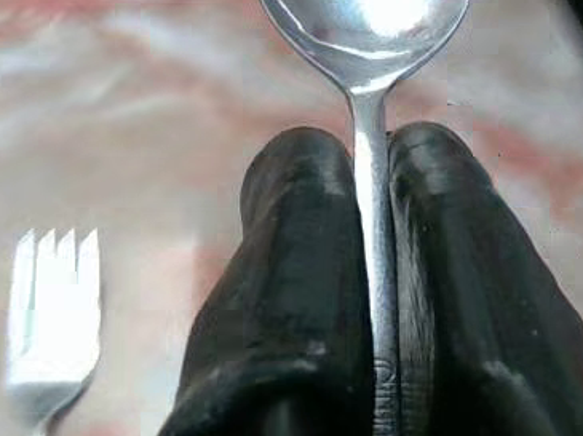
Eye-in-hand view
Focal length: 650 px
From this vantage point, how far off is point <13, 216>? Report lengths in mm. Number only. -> 221
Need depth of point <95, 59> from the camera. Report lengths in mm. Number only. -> 281
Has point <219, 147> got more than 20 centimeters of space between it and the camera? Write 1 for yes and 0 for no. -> 1
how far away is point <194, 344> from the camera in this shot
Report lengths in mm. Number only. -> 70
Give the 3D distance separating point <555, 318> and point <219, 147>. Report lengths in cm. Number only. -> 20.4
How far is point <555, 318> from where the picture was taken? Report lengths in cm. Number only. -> 6.2
